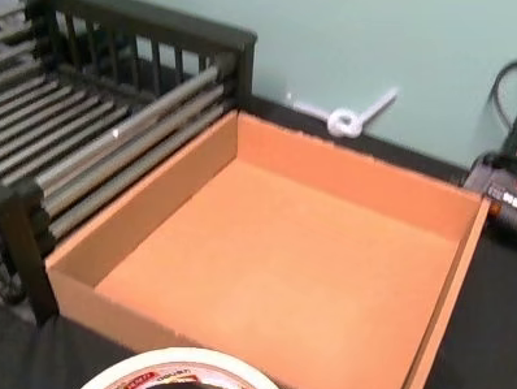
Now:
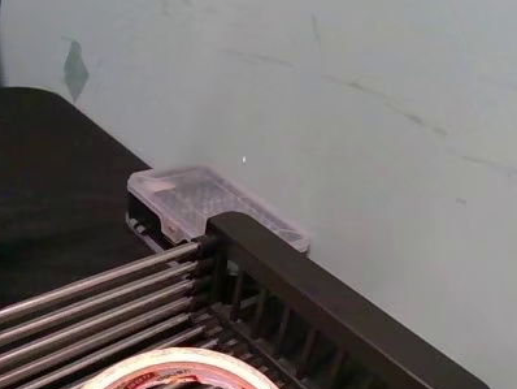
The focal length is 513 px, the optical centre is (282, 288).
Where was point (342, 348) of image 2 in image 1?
[153, 42]
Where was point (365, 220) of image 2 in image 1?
out of view
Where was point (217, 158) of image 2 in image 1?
out of view
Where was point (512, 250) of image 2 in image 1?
out of view
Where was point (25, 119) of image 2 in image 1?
out of view
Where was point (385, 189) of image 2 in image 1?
out of view
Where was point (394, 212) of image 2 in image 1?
out of view
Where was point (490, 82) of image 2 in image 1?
out of view
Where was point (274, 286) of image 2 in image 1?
[93, 17]
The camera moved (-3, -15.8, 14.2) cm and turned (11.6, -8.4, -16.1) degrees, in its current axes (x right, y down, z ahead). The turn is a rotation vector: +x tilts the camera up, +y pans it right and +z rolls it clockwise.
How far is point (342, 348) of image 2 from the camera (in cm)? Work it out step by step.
In image 1: (153, 42)
Lens distortion: small
Without the rotation = (153, 42) rotated by (-11.6, 8.4, 16.1) degrees = (289, 149)
Shift in y = 149 - 348 = -199 px
Pixels from centre = 149 - 288 = -139 px
Depth = (focal length * move down - pixels from centre * move ahead) / shift = (513 * (-15.8) - (-139) * 14.2) / (-199) = (-8105.4 - (-1973.8)) / (-199) = -6131.6 / (-199) = 30.8 cm
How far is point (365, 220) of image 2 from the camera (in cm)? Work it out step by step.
In image 1: out of view, so can't triangulate
Estimated depth ~ 39.3 cm
